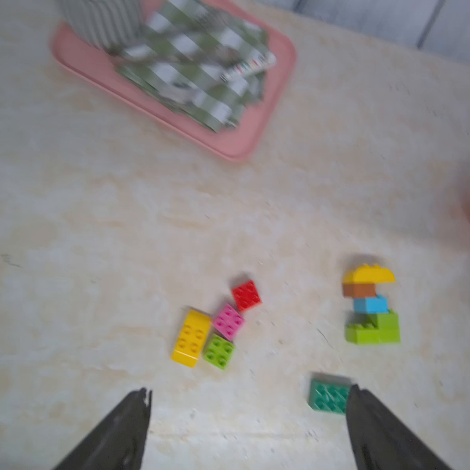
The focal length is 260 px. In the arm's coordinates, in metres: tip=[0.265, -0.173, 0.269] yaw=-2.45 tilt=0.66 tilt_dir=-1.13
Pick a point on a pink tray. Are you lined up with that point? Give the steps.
Pink tray: at (85, 61)
Going straight down, the gripper lands at: (206, 325)
Gap right in the picture ≈ -0.170 m
Gap up in the picture ≈ 0.331 m
Picture right, in the arm's axes = (cos(yaw), sin(yaw)) = (cos(-2.45), sin(-2.45)) = (-0.770, -0.638)
Picture up, in the arm's axes = (-sin(yaw), cos(yaw)) = (0.638, -0.770)
Move = gap right × picture right + gap up × picture up = -0.170 × (-0.770, -0.638) + 0.331 × (0.638, -0.770) = (0.342, -0.146) m
Goal = tip + move = (0.265, -0.173) + (0.342, -0.146) = (0.607, -0.319) m
Distance to move = √(0.342² + (-0.146)²) = 0.372 m
Lined up (within 0.02 m)? 0.372 ≥ 0.02, so no
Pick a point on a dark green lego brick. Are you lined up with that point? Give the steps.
Dark green lego brick: at (328, 395)
Going straight down, the gripper lands at: (206, 325)
Gap right in the picture ≈ 0.158 m
Gap up in the picture ≈ -0.087 m
Picture right, in the arm's axes = (cos(yaw), sin(yaw)) = (cos(-2.45), sin(-2.45)) = (-0.770, -0.638)
Picture up, in the arm's axes = (-sin(yaw), cos(yaw)) = (0.638, -0.770)
Move = gap right × picture right + gap up × picture up = 0.158 × (-0.770, -0.638) + (-0.087) × (0.638, -0.770) = (-0.177, -0.034) m
Goal = tip + move = (0.265, -0.173) + (-0.177, -0.034) = (0.088, -0.207) m
Distance to move = √((-0.177)² + (-0.034)²) = 0.180 m
Lined up (within 0.02 m)? 0.180 ≥ 0.02, so no
